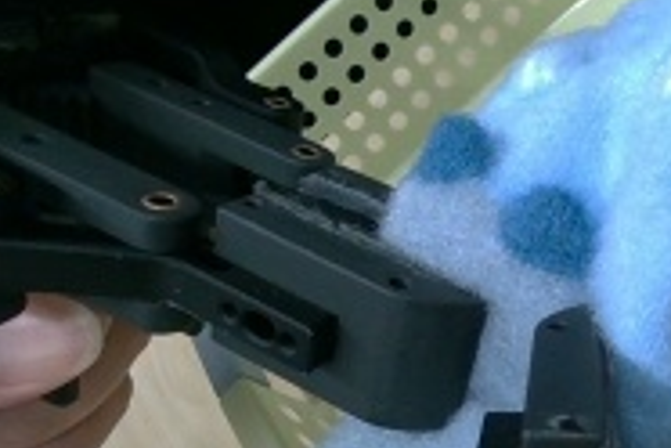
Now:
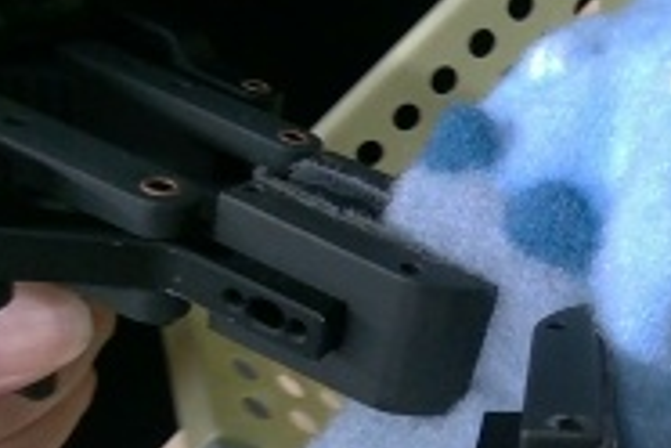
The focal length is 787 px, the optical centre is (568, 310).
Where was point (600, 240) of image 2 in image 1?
moved
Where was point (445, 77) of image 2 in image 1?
[334, 49]
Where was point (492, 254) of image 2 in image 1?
moved
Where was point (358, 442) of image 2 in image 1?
moved
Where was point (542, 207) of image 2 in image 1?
moved
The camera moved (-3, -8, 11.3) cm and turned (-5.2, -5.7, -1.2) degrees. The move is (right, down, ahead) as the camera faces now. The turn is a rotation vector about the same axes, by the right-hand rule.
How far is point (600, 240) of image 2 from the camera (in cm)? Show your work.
Match in image 1: it moved, so can't triangulate
Depth ≈ 10.3 cm
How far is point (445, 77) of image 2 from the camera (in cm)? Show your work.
Match in image 1: (334, 49)
Lens distortion: small
With the camera's turn undone = (334, 49) rotated by (5.2, 5.7, 1.2) degrees = (417, -30)
Shift in y = -30 − 77 = -107 px
Pixels from centre = -30 − 310 = -340 px
Depth = (focal length × move down − pixels from centre × move ahead) ÷ shift = (787 × (-8) − (-340) × 11.3) ÷ (-107) = (-6296 − (-3842)) ÷ (-107) = -2454 ÷ (-107) = 22.9 cm
